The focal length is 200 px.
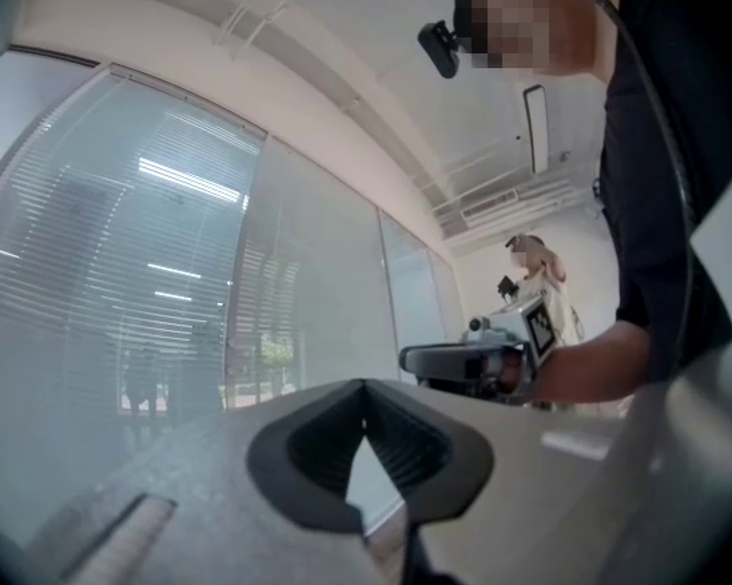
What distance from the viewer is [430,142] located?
2.138 metres

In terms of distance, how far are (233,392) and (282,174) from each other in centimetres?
107.9

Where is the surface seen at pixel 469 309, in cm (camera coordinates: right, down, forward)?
(169.2, 28.3, 313.7)

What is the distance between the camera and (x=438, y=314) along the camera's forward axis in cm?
219.1

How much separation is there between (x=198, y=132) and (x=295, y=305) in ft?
3.159

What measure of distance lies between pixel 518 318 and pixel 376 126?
8.693 feet

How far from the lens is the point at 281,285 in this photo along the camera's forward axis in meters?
0.838

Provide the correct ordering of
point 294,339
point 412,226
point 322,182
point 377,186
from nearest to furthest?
point 294,339 < point 322,182 < point 377,186 < point 412,226

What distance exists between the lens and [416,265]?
204.9 centimetres

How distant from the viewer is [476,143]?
2096mm

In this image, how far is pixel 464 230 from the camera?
3.255 m

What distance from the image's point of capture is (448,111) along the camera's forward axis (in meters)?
1.717

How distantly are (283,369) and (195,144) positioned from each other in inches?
42.23

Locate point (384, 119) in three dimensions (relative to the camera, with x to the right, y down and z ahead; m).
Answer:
(0.236, -1.950, 1.839)

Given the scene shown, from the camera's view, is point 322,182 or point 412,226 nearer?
point 322,182

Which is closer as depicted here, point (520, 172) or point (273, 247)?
point (273, 247)

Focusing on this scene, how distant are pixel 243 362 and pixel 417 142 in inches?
112.06

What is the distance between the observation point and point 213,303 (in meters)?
0.598

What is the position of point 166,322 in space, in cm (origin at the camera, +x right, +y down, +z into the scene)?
(-62.5, 10.5, 46.6)

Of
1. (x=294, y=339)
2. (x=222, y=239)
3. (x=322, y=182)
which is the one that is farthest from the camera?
(x=322, y=182)

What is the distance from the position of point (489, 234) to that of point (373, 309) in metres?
2.780

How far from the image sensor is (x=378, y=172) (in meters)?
1.958

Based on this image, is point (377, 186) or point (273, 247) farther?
point (377, 186)
